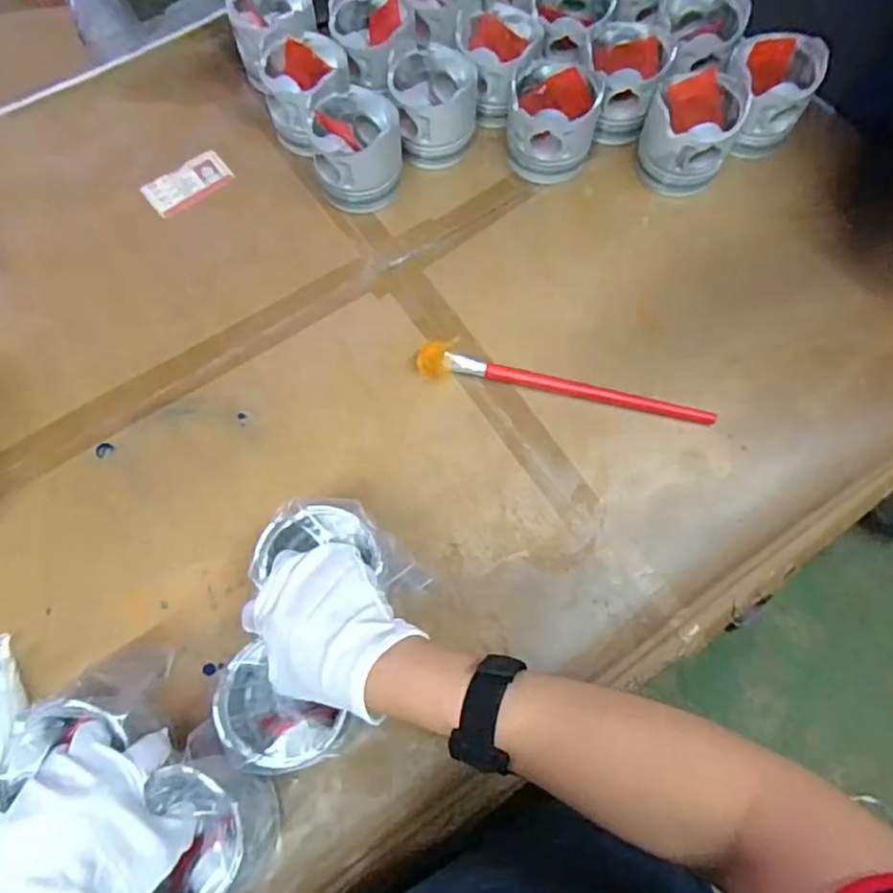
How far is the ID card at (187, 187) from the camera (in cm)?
70.5
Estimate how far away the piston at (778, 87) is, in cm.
69.1
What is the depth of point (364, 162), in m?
0.631
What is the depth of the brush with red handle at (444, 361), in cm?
60.4
